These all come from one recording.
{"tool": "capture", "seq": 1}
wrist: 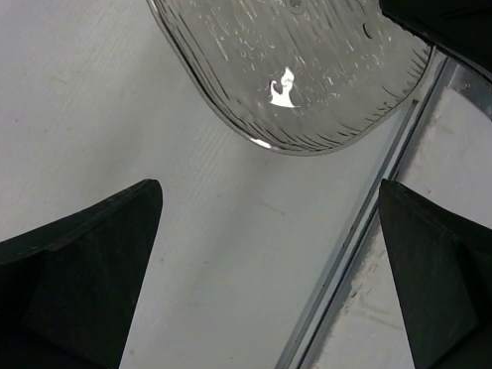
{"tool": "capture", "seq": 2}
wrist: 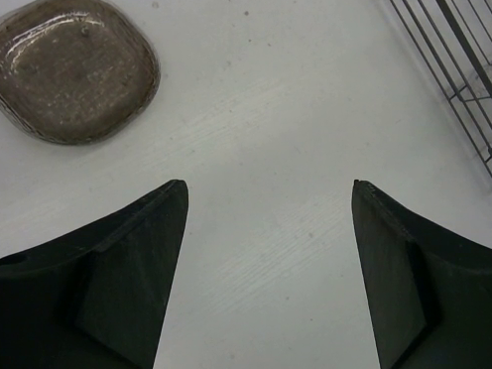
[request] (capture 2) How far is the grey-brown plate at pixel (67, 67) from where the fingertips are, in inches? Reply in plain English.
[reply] Roughly 12.8 inches.
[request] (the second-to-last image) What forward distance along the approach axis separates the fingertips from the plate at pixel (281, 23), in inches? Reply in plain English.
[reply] 3.4 inches along the approach axis.
